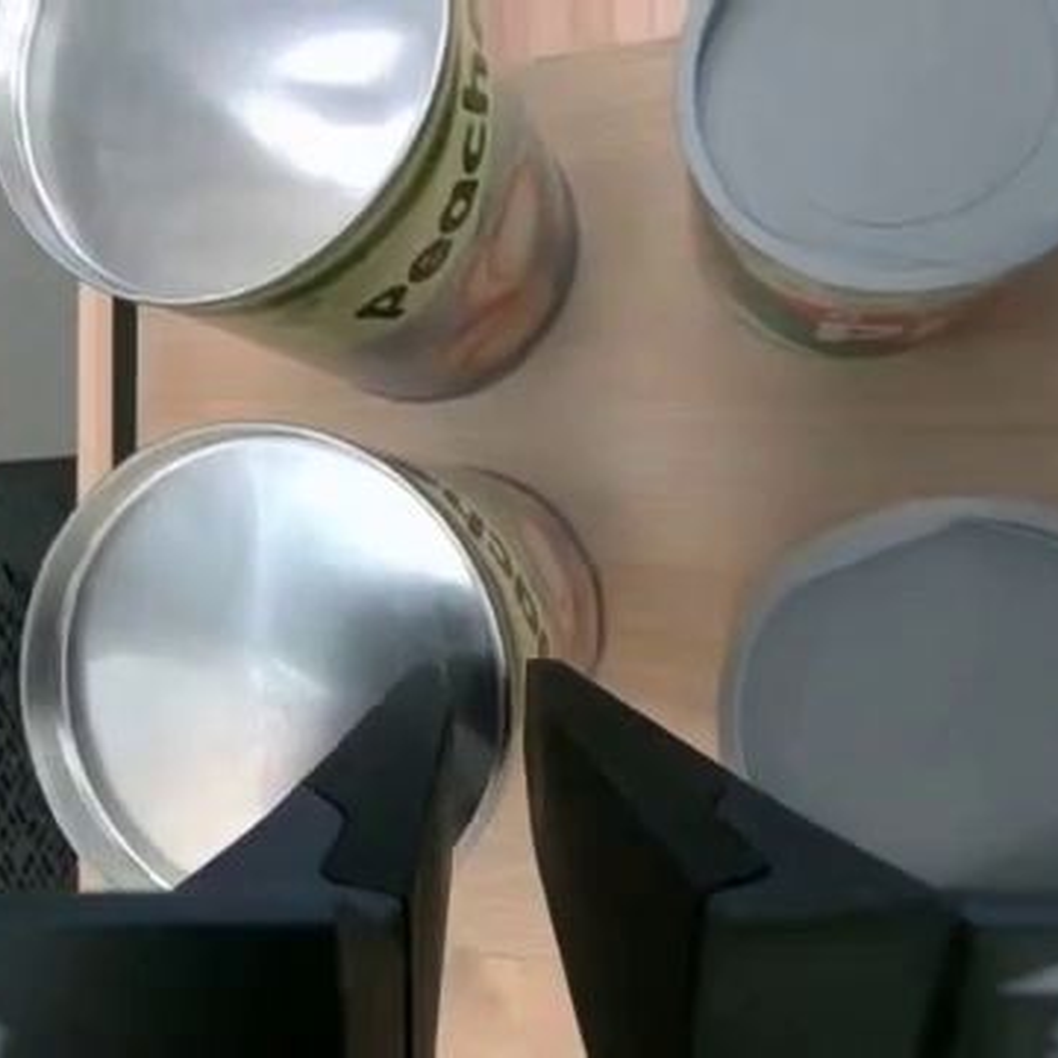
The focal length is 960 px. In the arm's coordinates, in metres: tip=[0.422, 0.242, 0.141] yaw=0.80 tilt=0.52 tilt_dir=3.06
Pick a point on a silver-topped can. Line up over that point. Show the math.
Silver-topped can: pixel (271, 648)
Where the gripper would land: (486, 702)
Error right in the image ≈ -0.026 m
Error up in the image ≈ 0.007 m
Image right, in the arm's axes = (cos(yaw), sin(yaw)) = (cos(0.80), sin(0.80)) = (0.697, 0.717)
Image up, in the arm's axes = (-sin(yaw), cos(yaw)) = (-0.717, 0.697)
Move = error right · image right + error up · image up = -0.026 · (0.697, 0.717) + 0.007 · (-0.717, 0.697) = (-0.023, -0.014) m
Target = tip + move = (0.422, 0.242) + (-0.023, -0.014) = (0.399, 0.228) m
Distance to move = √((-0.023)² + (-0.014)²) = 0.027 m
Already lined up (within 0.02 m)? 0.027 ≥ 0.02, so no
